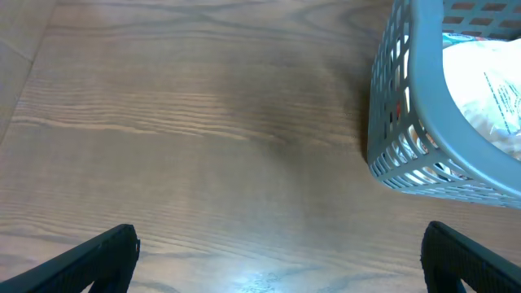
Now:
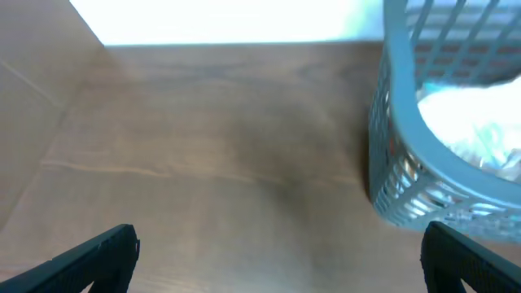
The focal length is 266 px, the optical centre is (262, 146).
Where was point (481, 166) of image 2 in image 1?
[491, 133]
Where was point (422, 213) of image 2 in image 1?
[423, 183]
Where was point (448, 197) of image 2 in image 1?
[456, 173]
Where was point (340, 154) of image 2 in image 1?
[338, 110]
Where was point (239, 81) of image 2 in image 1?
[228, 26]
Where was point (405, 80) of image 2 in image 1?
[431, 37]
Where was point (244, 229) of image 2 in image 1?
[236, 190]
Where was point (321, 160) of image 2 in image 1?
[318, 117]
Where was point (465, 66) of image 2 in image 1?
[488, 11]
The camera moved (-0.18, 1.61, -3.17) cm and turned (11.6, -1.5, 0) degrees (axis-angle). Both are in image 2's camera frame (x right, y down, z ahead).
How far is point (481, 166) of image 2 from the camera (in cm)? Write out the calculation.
Match in image 1: (491, 133)
Lens distortion: small
Corrected for the turn = (491, 133) rotated by (-11.6, 1.5, 0) degrees = (506, 188)
Disparity in x = 506 - 481 = 25 px
Pixels from centre = 506 - 262 = 244 px
Depth = (focal length * move right - pixels from centre * move ahead) / disparity = (266 * (-0.18) - 244 * (-3.17)) / 25 = (-47.88 - (-773.48)) / 25 = 725.6 / 25 = 29.0 cm
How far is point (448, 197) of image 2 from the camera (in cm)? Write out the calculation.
Match in image 1: (456, 173)
Lens distortion: small
Corrected for the turn = (456, 173) rotated by (-11.6, 1.5, 0) degrees = (476, 230)
Disparity in y = 230 - 197 = 33 px
Pixels from centre = 230 - 146 = 84 px
Depth = (focal length * move down - pixels from centre * move ahead) / disparity = (266 * 1.61 - 84 * (-3.17)) / 33 = (428.26 - (-266.28)) / 33 = 694.54 / 33 = 21.0 cm
